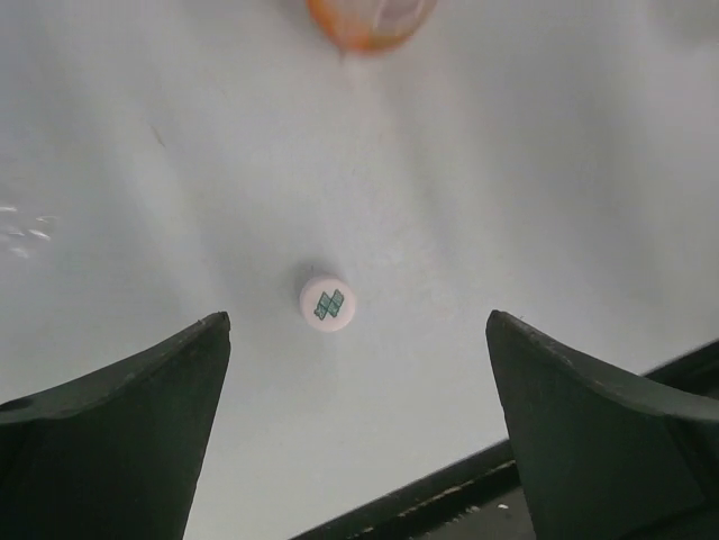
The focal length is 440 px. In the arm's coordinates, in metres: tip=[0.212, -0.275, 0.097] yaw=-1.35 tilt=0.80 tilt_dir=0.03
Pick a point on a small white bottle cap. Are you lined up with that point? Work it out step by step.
Small white bottle cap: at (328, 300)
Going straight down, the gripper lands at: (327, 289)
Gap right in the image ≈ 0.001 m
Gap up in the image ≈ -0.006 m
Image right, in the arm's axes = (cos(yaw), sin(yaw)) = (cos(-1.35), sin(-1.35)) = (0.219, -0.976)
Image up, in the arm's axes = (-sin(yaw), cos(yaw)) = (0.976, 0.219)
Move = gap right × image right + gap up × image up = 0.001 × (0.219, -0.976) + (-0.006) × (0.976, 0.219) = (-0.006, -0.002) m
Target = tip + move = (0.212, -0.275) + (-0.006, -0.002) = (0.206, -0.277) m
Length of the move = √((-0.006)² + (-0.002)²) = 0.006 m
Lined up (within 0.02 m)? 0.006 < 0.02, so yes
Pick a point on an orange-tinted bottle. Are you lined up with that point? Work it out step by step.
Orange-tinted bottle: at (361, 25)
Going straight down, the gripper lands at: (327, 289)
Gap right in the image ≈ 0.013 m
Gap up in the image ≈ 0.124 m
Image right, in the arm's axes = (cos(yaw), sin(yaw)) = (cos(-1.35), sin(-1.35)) = (0.219, -0.976)
Image up, in the arm's axes = (-sin(yaw), cos(yaw)) = (0.976, 0.219)
Move = gap right × image right + gap up × image up = 0.013 × (0.219, -0.976) + 0.124 × (0.976, 0.219) = (0.124, 0.014) m
Target = tip + move = (0.212, -0.275) + (0.124, 0.014) = (0.336, -0.261) m
Length of the move = √(0.124² + 0.014²) = 0.125 m
Lined up (within 0.02 m)? 0.125 ≥ 0.02, so no
